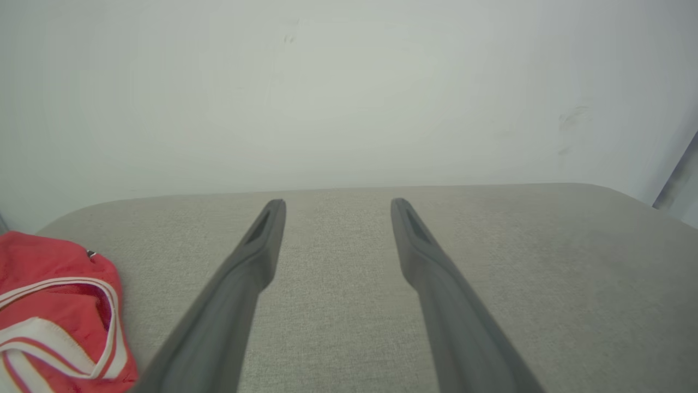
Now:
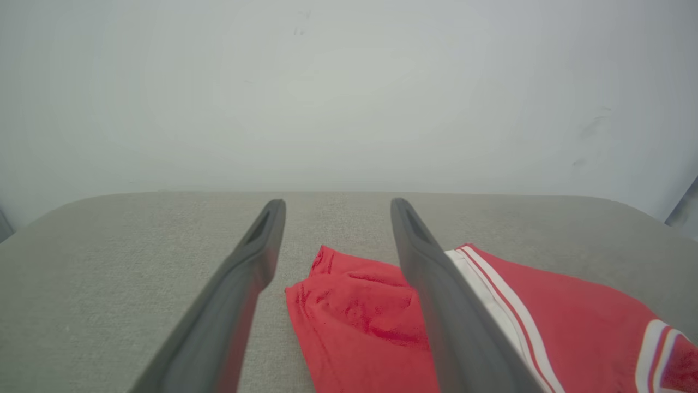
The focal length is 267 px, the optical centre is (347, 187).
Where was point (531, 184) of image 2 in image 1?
[520, 175]
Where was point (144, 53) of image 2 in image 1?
[142, 64]
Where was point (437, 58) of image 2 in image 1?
[421, 58]
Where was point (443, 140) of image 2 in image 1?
[431, 136]
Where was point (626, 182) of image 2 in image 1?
[611, 168]
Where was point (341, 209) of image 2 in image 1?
[336, 203]
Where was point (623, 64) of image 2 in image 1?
[599, 55]
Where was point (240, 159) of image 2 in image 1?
[237, 162]
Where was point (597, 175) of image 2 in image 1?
[583, 163]
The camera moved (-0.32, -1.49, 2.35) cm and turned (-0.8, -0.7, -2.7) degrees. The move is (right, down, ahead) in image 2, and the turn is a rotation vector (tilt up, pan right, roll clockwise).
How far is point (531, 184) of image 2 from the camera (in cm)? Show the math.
Same point in image 1: (520, 175)
Lens distortion: small
With the camera's turn undone = (520, 175) rotated by (0.8, 0.7, 2.7) degrees = (525, 179)
Parallax in x = 525 - 531 = -6 px, too small to triangulate
Estimated depth ~ 71.4 cm
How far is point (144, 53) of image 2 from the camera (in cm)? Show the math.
Same point in image 1: (142, 64)
Lens distortion: too large to triangulate
Estimated depth ~ 47.5 cm
